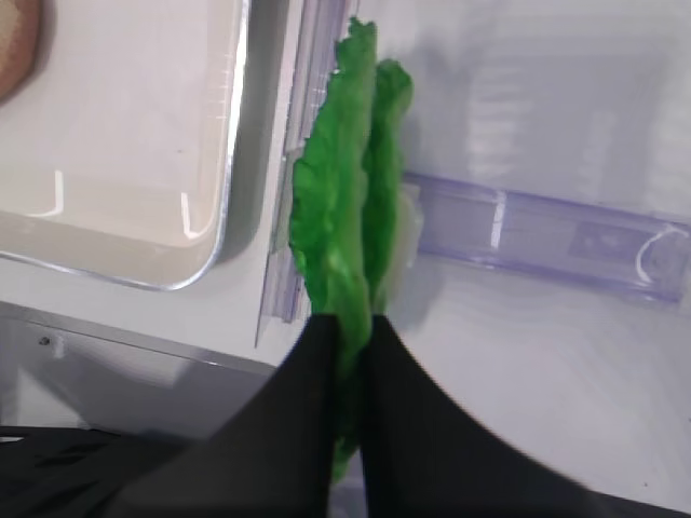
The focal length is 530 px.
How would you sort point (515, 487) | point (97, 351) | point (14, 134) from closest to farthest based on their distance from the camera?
point (515, 487) < point (14, 134) < point (97, 351)

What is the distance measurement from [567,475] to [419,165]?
16.4cm

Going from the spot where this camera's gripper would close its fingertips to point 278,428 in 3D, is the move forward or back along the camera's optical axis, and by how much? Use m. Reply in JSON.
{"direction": "back", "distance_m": 0.046}

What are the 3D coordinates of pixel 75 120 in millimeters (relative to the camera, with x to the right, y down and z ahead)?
(-115, -51, 224)

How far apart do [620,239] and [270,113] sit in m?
0.15

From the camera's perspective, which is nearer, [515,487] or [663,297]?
[515,487]

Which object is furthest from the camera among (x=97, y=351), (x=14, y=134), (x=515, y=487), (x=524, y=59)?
(x=97, y=351)

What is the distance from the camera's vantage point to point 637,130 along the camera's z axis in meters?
0.20

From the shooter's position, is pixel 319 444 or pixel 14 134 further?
pixel 14 134

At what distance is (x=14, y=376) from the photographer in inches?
21.41

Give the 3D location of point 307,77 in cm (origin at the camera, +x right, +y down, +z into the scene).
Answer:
(-1.6, -6.5, 20.9)

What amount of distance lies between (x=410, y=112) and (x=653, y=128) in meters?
0.09

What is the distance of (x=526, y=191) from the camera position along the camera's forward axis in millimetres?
213

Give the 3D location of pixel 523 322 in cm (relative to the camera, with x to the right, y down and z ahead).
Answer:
(7.6, 3.5, 23.0)

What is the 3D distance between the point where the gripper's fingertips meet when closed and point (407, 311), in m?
0.12

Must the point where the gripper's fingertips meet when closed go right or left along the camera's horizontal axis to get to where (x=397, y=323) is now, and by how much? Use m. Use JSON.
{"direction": "right", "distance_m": 0.022}

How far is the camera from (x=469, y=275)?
0.23m

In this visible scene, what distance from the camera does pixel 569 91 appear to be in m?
0.20

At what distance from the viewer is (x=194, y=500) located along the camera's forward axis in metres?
0.05

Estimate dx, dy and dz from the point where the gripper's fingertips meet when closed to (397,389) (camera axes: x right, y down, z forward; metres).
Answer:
(0.008, -0.009, -0.034)

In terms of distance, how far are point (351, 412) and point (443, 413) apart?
0.04 m

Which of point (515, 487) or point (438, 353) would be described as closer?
point (515, 487)

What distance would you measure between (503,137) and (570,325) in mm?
86

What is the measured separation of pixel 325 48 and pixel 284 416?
0.16 metres

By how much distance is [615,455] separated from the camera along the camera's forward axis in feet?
0.80

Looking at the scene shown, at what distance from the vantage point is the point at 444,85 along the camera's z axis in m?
0.21

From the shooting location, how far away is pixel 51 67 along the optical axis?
0.22 meters
